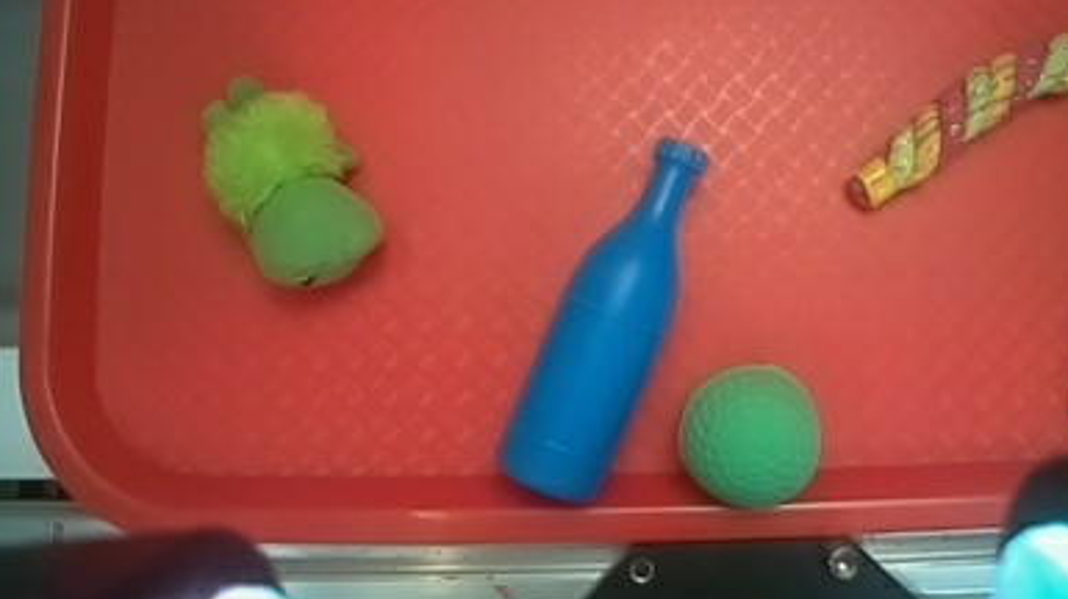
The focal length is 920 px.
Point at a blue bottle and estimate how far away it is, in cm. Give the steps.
Pixel: (600, 350)
Edges: (539, 492), (688, 145)
Size in pixels = sqrt((688 - 539)**2 + (492 - 145)**2) = 378 px
Real size ~ 11.0 cm
Distance = focal length * real size / size in pixels = 920 * 11.0 / 378 = 26.8 cm
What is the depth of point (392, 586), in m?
0.276
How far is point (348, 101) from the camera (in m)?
0.297
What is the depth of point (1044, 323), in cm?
29.7
